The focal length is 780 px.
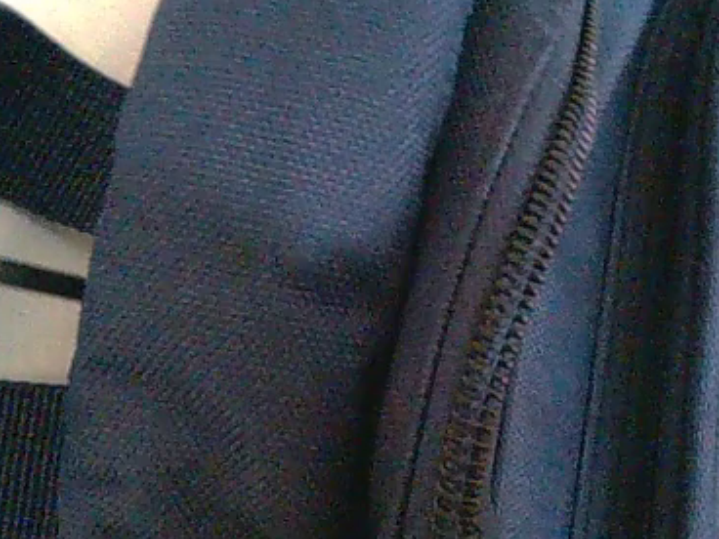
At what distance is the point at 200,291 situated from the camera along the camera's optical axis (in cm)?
8.8

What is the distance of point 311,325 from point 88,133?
0.168 feet

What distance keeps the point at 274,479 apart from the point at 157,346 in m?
0.02

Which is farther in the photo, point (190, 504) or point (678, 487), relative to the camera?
point (678, 487)

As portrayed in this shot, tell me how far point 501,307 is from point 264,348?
0.03m

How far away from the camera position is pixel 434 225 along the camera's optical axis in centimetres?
8.8

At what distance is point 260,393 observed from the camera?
0.09 meters

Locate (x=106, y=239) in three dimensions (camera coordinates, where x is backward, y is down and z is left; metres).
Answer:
(-0.092, -0.003, 0.029)

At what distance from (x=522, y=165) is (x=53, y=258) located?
72 mm

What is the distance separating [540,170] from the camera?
0.08 metres

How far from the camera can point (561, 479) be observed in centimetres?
13.8

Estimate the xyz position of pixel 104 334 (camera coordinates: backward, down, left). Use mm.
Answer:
(-90, 8, 29)

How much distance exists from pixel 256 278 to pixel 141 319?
14 mm

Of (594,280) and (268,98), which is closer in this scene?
(268,98)

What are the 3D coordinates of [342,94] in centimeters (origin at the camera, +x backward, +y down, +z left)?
(-9.1, -2.0, 0.2)

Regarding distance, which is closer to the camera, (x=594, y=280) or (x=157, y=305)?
(x=157, y=305)

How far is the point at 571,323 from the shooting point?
0.482ft

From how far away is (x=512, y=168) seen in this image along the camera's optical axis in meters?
0.08

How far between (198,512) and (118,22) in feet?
0.27

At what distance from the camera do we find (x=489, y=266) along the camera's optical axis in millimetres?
80

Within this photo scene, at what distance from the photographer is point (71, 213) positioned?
11.6 centimetres
